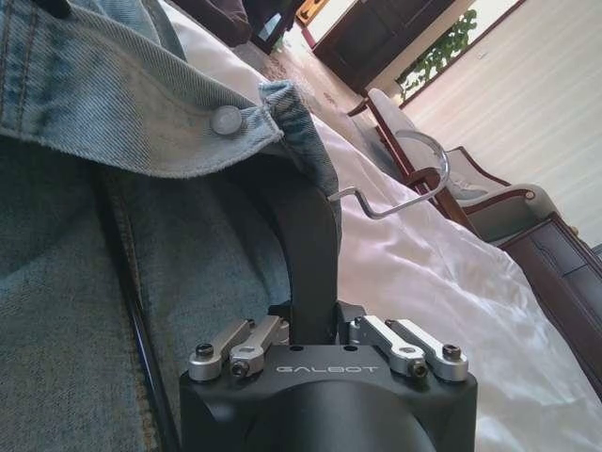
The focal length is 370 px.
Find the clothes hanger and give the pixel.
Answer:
(309,245)

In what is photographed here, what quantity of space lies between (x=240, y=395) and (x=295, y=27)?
4.87 m

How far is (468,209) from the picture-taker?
8.660 ft

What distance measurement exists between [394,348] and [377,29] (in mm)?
4771

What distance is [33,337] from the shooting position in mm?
150

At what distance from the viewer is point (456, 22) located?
473.5 centimetres

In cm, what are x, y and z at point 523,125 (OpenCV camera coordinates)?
(200.7, -90.5, 323.6)

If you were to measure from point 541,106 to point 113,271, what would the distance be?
12.677 ft

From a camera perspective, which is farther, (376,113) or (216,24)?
(376,113)

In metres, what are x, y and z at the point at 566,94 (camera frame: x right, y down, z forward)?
(2.262, -1.116, 3.058)

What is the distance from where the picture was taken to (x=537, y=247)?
8.283ft

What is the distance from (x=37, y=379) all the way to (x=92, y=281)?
0.160 feet

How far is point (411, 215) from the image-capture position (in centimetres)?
69.0

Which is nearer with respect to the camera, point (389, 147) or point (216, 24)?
point (216, 24)

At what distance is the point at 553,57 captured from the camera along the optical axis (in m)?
3.20

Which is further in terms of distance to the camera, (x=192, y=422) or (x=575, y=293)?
(x=575, y=293)

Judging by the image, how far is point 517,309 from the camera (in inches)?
36.97

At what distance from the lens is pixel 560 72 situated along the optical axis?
313.5 cm
